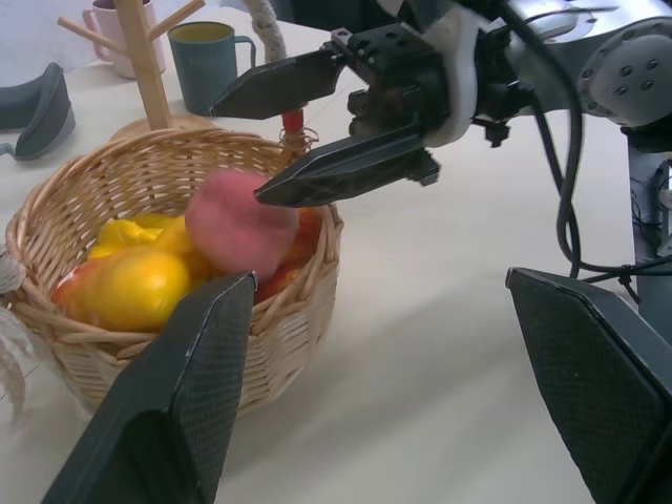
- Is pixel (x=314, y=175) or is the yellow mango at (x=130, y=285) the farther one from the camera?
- the yellow mango at (x=130, y=285)
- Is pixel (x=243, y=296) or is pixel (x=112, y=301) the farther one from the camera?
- pixel (x=112, y=301)
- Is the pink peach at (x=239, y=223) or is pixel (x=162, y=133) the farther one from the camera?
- pixel (x=162, y=133)
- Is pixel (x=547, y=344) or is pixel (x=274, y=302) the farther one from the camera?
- pixel (x=274, y=302)
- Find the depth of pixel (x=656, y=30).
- 0.202 m
